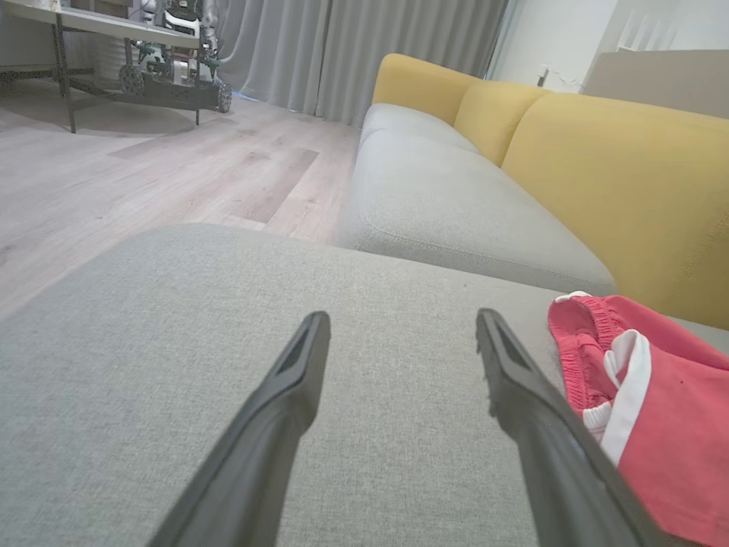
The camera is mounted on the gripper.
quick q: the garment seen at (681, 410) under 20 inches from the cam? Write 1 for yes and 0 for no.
1
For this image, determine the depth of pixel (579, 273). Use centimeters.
~67.6 centimeters
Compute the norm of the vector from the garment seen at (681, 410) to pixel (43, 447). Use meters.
~0.371 meters
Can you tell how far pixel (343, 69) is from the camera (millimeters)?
~3427 millimeters
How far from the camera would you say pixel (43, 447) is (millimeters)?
~198 millimeters
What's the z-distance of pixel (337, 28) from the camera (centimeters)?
~328.5 centimeters
